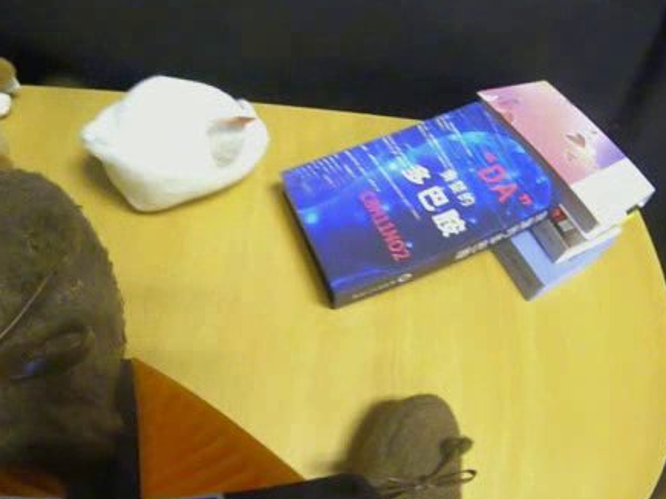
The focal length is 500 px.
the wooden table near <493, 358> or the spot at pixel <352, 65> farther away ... the spot at pixel <352, 65>
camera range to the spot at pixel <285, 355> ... 44 cm
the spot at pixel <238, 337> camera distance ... 44 cm
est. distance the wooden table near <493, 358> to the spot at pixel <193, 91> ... 44 cm
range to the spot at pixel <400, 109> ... 80 cm
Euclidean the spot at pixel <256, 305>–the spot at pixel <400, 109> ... 49 cm
